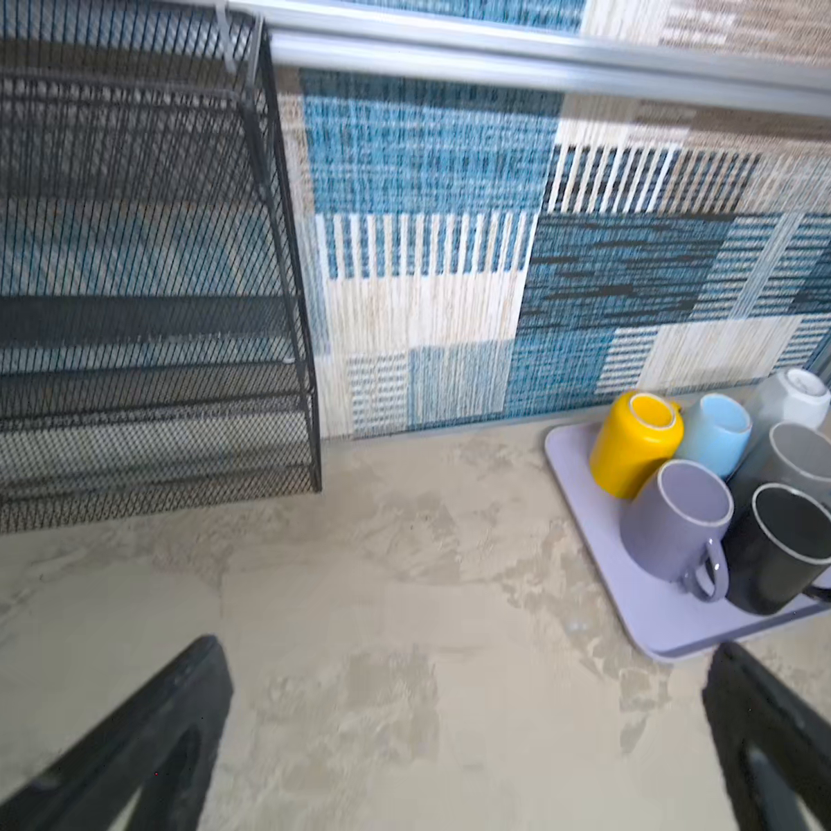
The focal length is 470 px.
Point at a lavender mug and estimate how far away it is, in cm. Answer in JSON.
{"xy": [675, 517], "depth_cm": 43.5}
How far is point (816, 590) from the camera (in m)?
0.467
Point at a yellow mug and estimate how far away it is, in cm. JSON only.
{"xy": [638, 440], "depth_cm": 49.1}
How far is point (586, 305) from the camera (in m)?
0.564
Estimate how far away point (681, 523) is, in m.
0.434
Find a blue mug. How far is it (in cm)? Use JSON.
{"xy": [717, 422], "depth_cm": 49.8}
